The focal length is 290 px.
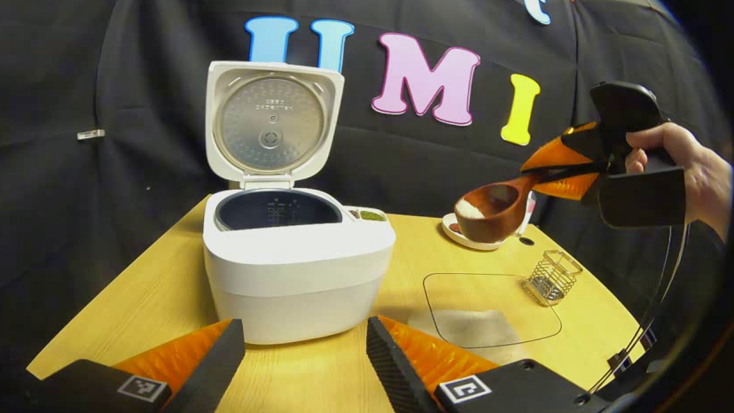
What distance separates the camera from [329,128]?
50.0 centimetres

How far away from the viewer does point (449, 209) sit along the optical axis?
101.2cm

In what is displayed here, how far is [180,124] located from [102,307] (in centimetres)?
67.2

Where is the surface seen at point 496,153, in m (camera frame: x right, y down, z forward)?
(0.490, -0.208, 0.959)

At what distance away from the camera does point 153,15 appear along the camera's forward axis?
49.9 cm

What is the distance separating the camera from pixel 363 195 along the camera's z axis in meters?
0.93

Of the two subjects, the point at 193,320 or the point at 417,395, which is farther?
the point at 193,320

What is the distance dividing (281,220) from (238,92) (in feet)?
0.92

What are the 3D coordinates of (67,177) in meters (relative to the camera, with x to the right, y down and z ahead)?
(-0.820, -0.084, 0.452)

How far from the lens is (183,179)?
784 mm

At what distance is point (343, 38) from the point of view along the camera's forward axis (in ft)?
2.31

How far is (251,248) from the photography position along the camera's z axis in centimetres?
25.6

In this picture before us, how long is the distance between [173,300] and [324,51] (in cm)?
80.5

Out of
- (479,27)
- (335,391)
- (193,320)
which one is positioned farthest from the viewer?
(479,27)

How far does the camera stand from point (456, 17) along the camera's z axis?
28.38 inches

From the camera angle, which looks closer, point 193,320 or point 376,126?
point 193,320

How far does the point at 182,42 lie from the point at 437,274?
1.01 meters

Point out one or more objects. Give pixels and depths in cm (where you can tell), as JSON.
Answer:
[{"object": "lid-up rice cooker", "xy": [297, 273], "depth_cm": 26.7}, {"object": "rice-loaded wooden spoon", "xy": [494, 209]}, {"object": "plate", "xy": [451, 227], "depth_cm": 83.1}]
